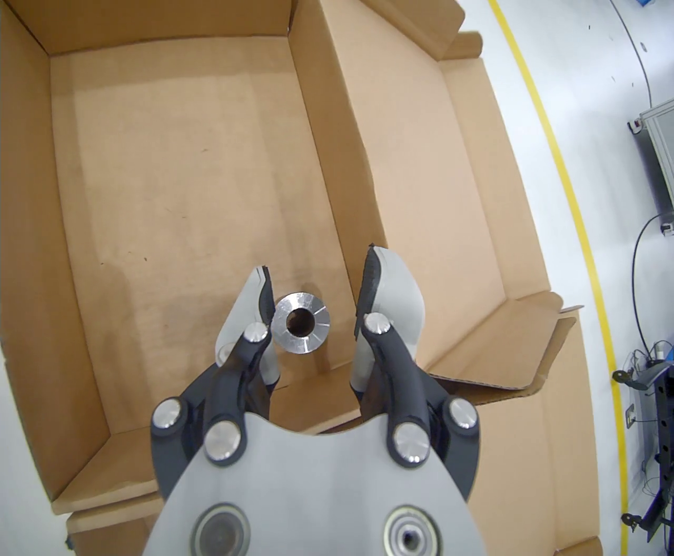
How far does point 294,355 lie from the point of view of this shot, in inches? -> That's 8.0 in.
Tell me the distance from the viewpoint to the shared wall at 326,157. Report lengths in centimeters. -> About 21.1 cm from the camera.
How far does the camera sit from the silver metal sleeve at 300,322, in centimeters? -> 16.7 cm or so.
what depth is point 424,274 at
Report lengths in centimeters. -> The camera is 17.7 cm from point 424,274.
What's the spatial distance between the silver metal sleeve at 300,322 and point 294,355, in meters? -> About 0.052 m apart.
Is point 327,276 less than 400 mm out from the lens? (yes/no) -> Yes
